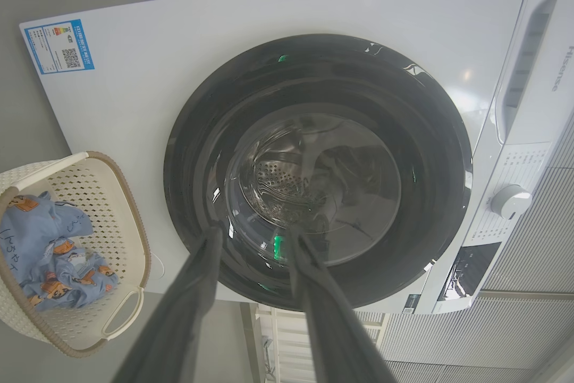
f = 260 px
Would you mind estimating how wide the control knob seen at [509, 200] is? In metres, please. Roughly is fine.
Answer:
Maybe 0.06 m.
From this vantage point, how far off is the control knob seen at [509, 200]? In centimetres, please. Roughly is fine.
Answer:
I'd say 40 cm.
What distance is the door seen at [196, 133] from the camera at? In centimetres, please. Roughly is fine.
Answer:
Somewhere near 39 cm.
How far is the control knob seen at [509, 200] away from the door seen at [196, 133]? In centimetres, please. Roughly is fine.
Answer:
Around 50 cm, point to point.
